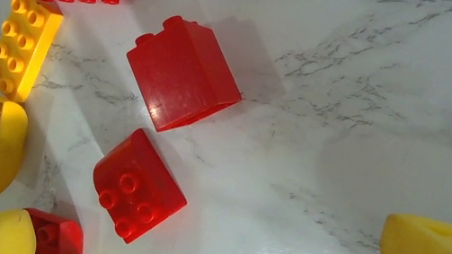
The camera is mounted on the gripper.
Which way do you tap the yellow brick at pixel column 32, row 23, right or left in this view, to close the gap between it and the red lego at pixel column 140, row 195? Right.
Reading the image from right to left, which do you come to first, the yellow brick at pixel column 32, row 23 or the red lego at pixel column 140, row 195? The red lego.
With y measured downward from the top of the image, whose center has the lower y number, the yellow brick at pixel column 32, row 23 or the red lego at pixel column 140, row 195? The yellow brick.
